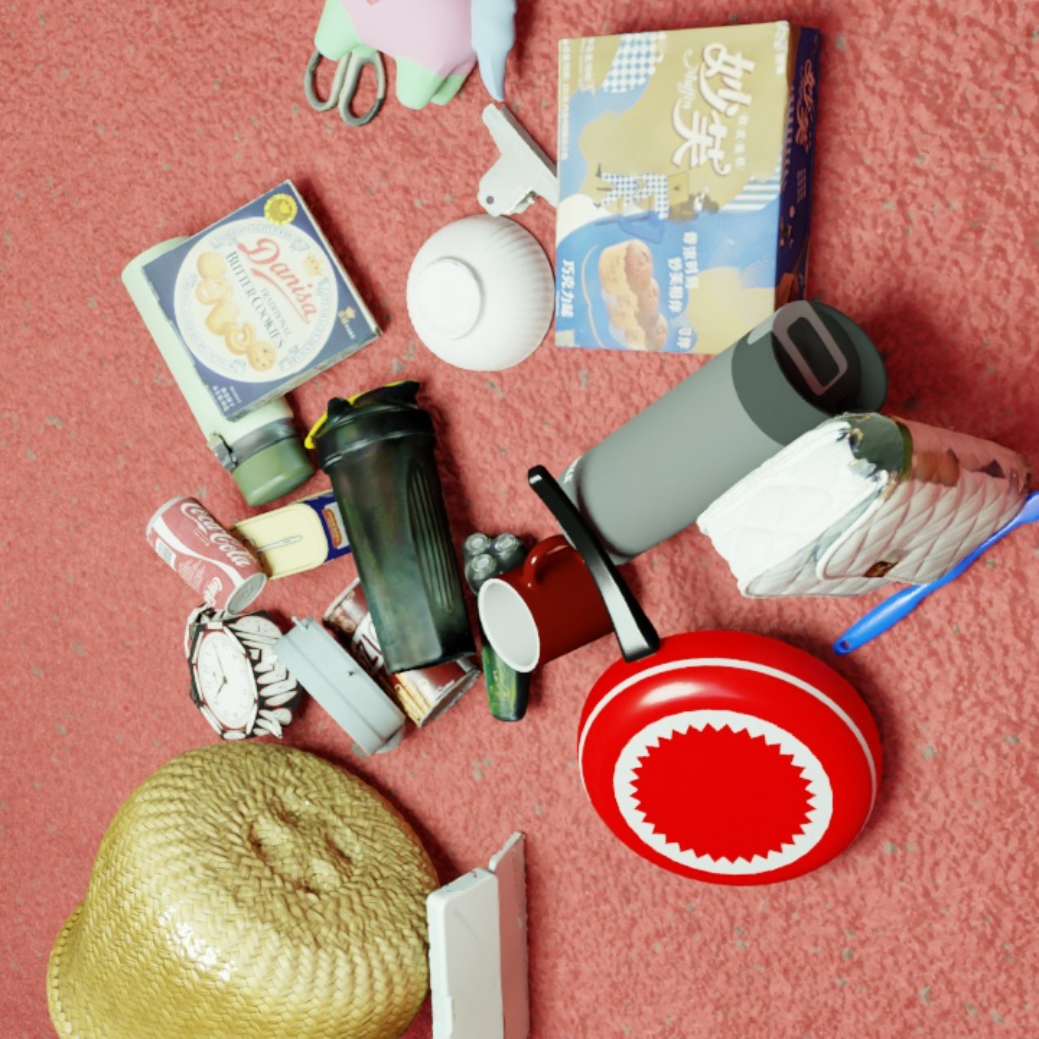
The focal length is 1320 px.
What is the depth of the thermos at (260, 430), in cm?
112.7
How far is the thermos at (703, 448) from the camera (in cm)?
85.7
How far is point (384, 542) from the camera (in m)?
0.98
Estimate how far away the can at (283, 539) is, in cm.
110.6
